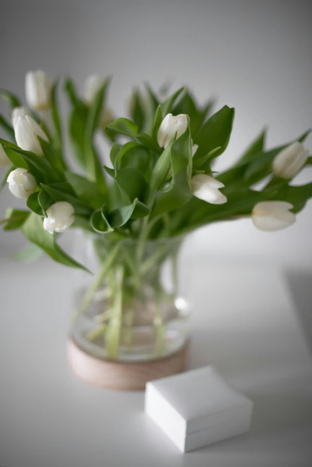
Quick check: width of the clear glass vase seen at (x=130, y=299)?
14.6 cm.
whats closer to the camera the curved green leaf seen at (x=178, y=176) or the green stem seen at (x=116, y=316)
The curved green leaf.
